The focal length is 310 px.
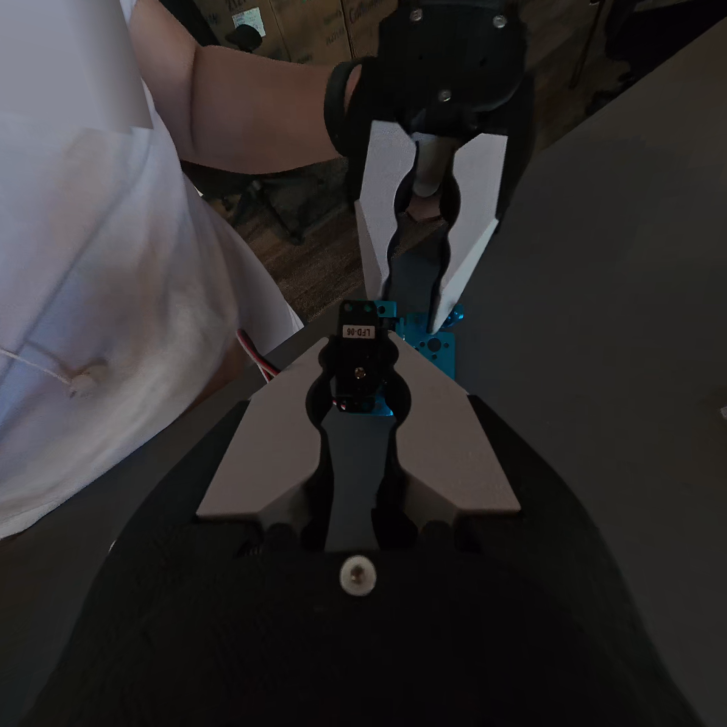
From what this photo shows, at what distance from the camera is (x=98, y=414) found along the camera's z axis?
0.18 metres

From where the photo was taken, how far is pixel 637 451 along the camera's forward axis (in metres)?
0.15

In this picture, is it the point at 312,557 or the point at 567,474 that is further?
the point at 567,474

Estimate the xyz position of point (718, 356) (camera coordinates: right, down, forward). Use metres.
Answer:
(0.182, -0.003, 0.156)

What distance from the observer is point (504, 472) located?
0.07 metres

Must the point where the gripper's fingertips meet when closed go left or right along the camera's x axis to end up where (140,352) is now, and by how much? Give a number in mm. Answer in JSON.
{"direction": "left", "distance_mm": 137}

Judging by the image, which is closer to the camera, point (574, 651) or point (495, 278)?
point (574, 651)

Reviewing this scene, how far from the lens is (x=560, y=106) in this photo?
1590 millimetres

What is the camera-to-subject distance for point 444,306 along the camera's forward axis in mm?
159

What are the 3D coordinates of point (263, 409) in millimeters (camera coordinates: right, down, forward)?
(-30, 14, 90)

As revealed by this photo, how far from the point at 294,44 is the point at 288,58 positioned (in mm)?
72

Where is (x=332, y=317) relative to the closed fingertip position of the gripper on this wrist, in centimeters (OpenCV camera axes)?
(-2.0, -1.9, 6.1)

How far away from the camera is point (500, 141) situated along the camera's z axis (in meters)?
0.15

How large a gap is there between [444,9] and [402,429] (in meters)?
0.20

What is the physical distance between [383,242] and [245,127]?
0.652ft

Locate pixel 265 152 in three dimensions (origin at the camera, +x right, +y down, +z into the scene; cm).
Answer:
(-8.5, -18.4, 26.6)

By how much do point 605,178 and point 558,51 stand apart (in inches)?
97.48

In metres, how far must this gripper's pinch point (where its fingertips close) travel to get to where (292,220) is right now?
1.82

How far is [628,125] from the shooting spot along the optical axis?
8.66 inches

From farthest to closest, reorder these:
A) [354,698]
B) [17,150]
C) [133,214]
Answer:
[133,214], [17,150], [354,698]

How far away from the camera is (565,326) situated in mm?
178

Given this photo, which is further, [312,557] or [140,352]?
[140,352]

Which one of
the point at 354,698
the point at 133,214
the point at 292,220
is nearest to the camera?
the point at 354,698

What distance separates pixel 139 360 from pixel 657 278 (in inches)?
12.34

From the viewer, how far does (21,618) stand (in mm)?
180

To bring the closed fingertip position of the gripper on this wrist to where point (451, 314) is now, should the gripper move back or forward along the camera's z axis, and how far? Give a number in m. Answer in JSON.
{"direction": "forward", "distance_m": 0.022}

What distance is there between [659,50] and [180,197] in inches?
68.67
